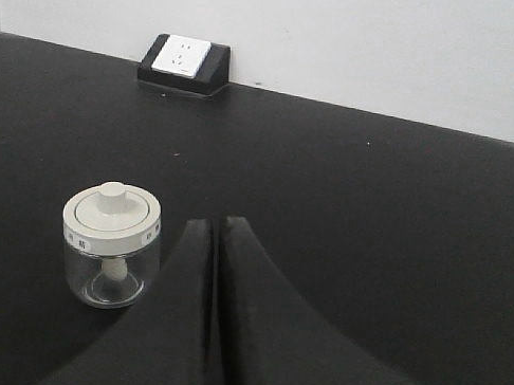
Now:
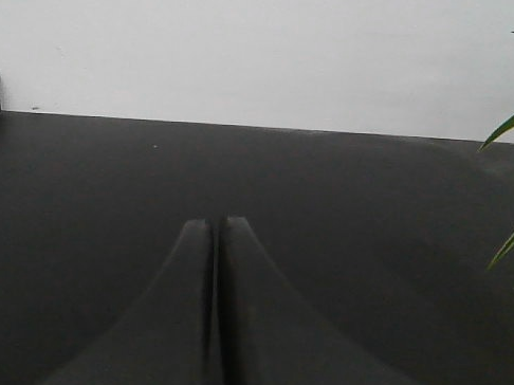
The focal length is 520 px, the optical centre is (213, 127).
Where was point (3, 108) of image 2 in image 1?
[231, 80]
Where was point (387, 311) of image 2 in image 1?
out of view
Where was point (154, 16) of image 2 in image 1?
[390, 6]
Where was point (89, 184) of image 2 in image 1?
[303, 174]
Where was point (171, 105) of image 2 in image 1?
[391, 98]
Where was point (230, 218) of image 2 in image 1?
[443, 241]
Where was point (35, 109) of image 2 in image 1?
[258, 84]
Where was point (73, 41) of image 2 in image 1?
[303, 25]
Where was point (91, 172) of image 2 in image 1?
[305, 161]
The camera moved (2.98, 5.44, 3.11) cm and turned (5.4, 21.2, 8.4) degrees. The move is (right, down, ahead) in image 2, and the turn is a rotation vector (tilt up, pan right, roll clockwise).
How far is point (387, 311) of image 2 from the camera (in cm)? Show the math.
Same point in image 1: out of view, so can't triangulate
Estimated depth ≈ 43.2 cm
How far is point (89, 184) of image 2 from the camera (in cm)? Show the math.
Same point in image 1: (303, 174)
Lens distortion: small
Corrected for the turn = (303, 174) rotated by (-5.4, -21.2, -8.4) degrees = (119, 225)
Shift in y = 225 - 184 = 41 px
Pixels from centre = 225 - 127 = 98 px
Depth = (focal length * move down - pixels from centre * move ahead) / shift = (520 * 5.44 - 98 * 3.11) / 41 = (2828.8 - 304.78) / 41 = 2524.02 / 41 = 61.6 cm
